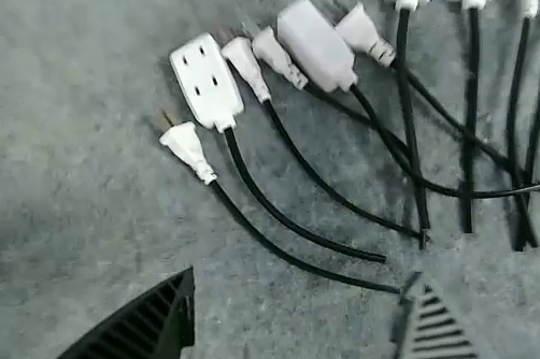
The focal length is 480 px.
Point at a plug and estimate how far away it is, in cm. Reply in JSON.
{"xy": [180, 138], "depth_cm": 28.7}
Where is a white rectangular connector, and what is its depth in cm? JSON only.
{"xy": [307, 32], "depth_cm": 27.2}
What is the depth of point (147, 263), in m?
0.299
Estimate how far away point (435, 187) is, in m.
0.253
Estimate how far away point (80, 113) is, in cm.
32.1
